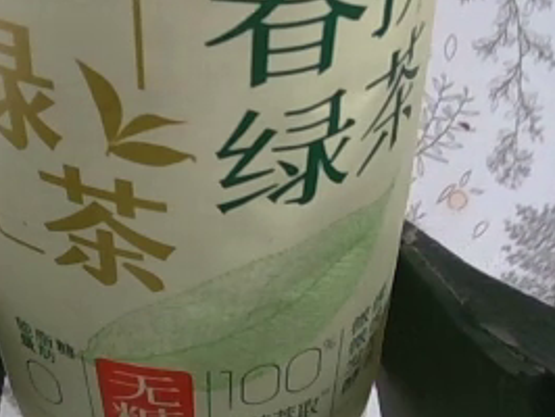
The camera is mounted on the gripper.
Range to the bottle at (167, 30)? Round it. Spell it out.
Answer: seven centimetres
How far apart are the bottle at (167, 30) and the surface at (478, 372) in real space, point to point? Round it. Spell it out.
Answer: five centimetres
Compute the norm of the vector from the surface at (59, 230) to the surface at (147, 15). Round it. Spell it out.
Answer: three centimetres
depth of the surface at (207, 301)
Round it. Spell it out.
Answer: nine centimetres
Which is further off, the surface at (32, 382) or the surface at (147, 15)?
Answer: the surface at (32, 382)
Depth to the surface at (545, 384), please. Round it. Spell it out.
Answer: eight centimetres
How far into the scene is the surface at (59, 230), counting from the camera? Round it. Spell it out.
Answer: eight centimetres
